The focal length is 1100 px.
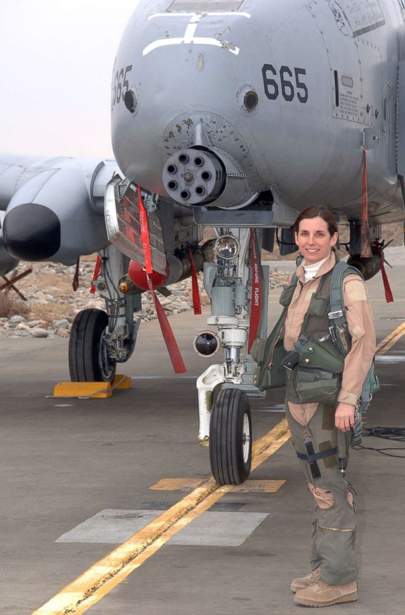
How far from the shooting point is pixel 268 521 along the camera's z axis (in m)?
8.16

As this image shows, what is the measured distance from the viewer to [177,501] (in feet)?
28.8

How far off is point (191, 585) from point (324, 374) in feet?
4.92

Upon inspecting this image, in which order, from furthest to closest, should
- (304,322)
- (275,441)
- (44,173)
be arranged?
(44,173) → (275,441) → (304,322)

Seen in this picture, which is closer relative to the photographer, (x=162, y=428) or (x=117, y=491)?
(x=117, y=491)

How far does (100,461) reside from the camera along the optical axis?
10.6 metres

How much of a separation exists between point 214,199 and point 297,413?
2.67 meters

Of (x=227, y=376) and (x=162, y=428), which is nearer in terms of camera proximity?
(x=227, y=376)

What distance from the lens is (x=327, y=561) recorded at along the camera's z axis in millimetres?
6344

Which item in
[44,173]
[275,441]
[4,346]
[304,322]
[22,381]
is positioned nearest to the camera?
[304,322]

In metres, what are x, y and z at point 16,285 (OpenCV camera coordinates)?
(-7.52, -0.89, 44.59)

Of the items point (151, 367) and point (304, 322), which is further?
point (151, 367)

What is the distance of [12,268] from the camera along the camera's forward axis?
1666cm

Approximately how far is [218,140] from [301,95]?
36.8 inches

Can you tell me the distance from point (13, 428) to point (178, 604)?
264 inches

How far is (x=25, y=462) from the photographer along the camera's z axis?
10672mm

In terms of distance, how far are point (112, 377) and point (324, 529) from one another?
30.7ft

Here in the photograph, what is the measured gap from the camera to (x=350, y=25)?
1008 cm

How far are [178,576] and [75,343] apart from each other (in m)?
8.67

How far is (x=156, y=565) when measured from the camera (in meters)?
7.03

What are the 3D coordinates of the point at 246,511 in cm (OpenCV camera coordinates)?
(34, 156, 845)

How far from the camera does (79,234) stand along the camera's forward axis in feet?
43.8

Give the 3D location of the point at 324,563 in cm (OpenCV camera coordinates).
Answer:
(70, 148, 636)
